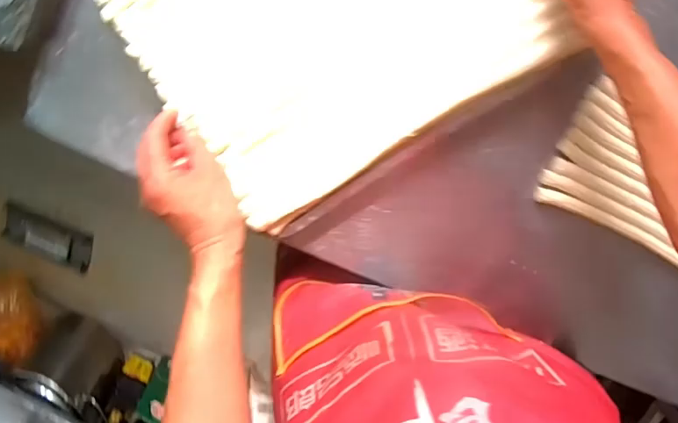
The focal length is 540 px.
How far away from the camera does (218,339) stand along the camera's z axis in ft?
1.401

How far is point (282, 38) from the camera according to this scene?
474mm

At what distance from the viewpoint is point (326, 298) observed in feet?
1.888

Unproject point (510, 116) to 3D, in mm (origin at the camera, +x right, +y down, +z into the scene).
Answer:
(168, -98, 518)

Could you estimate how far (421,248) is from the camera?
0.598m

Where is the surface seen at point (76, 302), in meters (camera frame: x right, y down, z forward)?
(-0.816, 0.233, 1.490)

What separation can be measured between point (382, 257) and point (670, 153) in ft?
1.112

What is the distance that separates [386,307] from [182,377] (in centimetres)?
20.6

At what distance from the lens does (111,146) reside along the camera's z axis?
0.577 meters

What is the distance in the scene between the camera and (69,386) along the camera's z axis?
3.968 feet

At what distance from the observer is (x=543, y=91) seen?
49.7 cm

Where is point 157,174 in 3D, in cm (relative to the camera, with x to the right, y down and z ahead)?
(-15.7, -3.5, 44.3)

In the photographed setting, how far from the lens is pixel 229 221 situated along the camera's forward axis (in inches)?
18.24

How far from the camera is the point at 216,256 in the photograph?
0.446m

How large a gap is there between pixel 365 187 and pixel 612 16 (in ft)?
0.922
